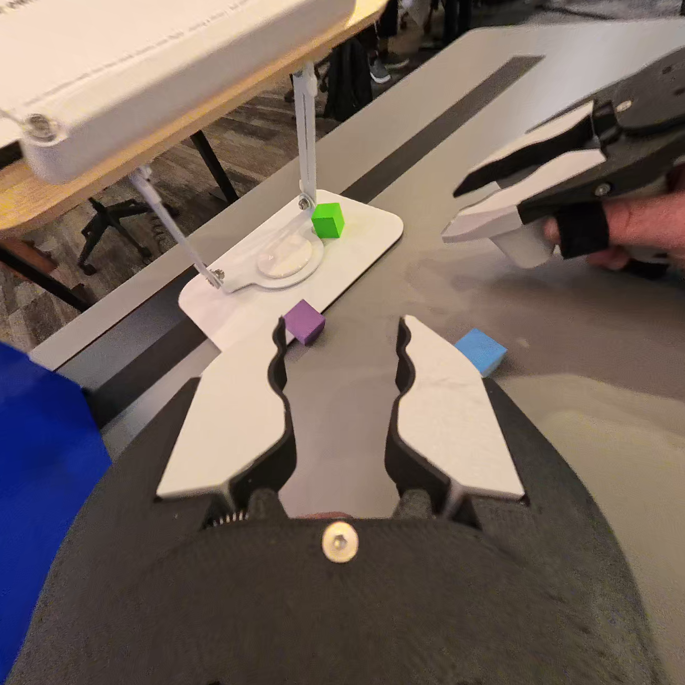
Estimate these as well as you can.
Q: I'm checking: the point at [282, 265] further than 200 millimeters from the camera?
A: yes
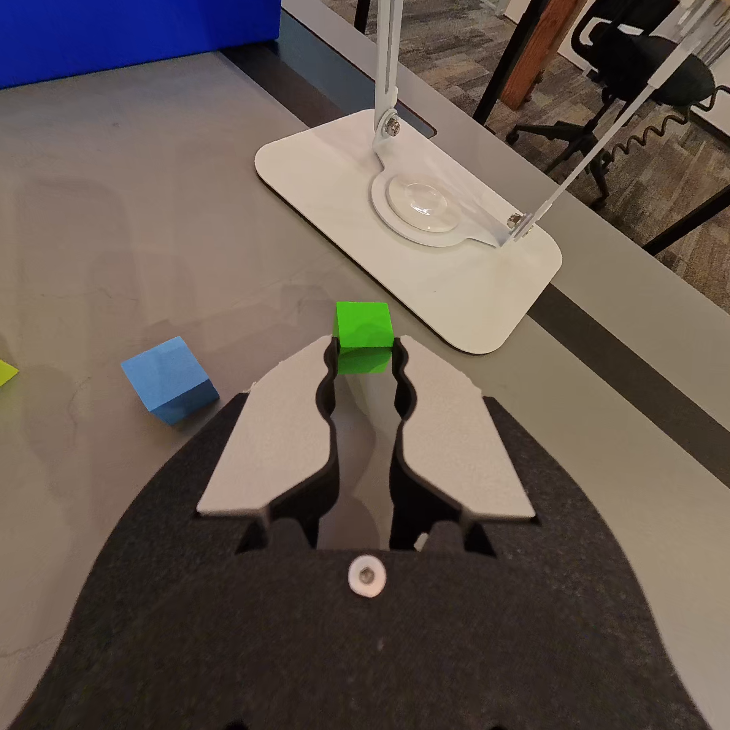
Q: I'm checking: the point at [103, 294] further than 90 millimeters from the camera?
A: yes
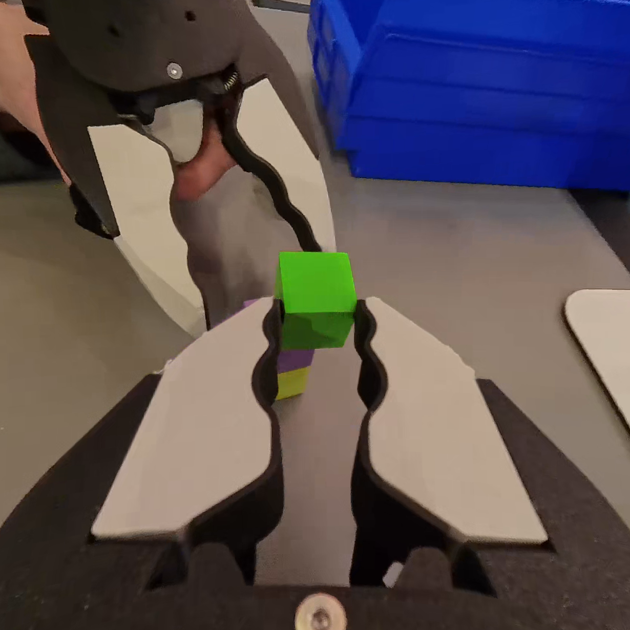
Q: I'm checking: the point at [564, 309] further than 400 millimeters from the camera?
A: no
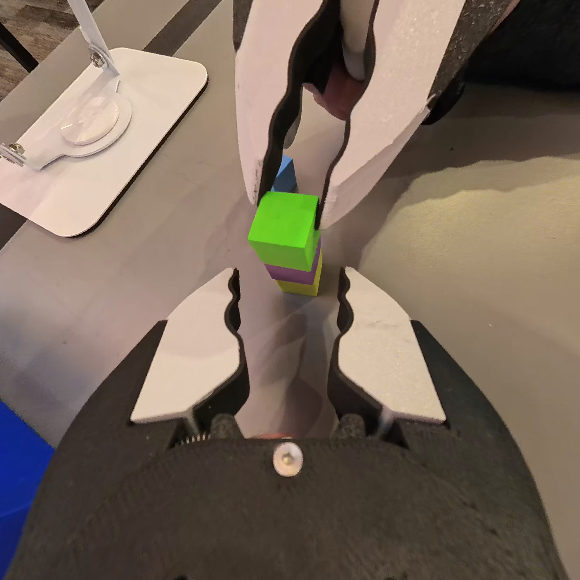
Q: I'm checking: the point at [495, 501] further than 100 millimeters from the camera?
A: no
